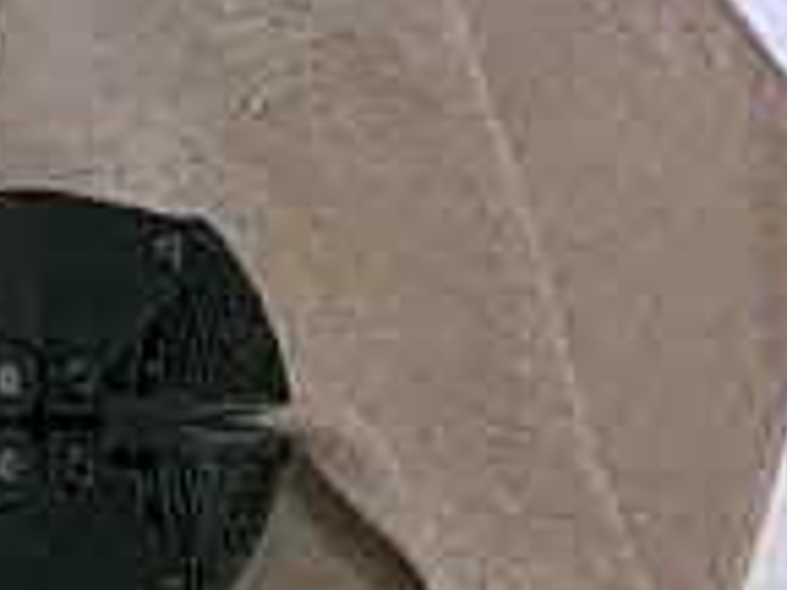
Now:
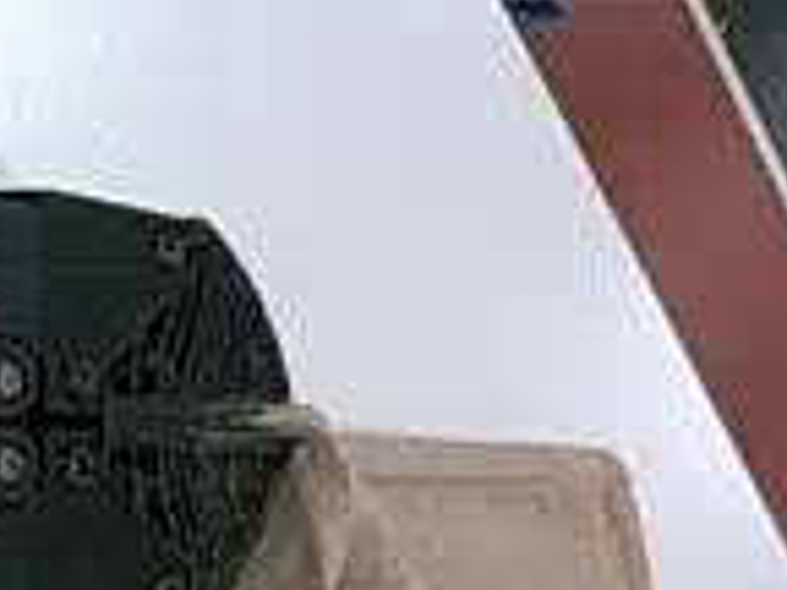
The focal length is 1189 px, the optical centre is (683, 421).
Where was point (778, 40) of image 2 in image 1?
out of view
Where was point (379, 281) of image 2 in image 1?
out of view
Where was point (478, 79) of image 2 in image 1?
out of view
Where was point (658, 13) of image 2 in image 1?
out of view
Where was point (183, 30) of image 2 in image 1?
out of view
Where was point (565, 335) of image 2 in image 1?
out of view
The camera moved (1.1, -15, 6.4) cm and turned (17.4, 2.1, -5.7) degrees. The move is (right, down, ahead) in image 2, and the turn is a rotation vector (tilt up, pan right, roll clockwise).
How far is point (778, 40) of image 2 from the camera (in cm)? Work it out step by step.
In image 1: out of view, so can't triangulate
Depth by eye ≈ 338.6 cm
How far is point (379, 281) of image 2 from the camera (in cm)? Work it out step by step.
In image 1: out of view, so can't triangulate
Depth by eye ≈ 37.8 cm
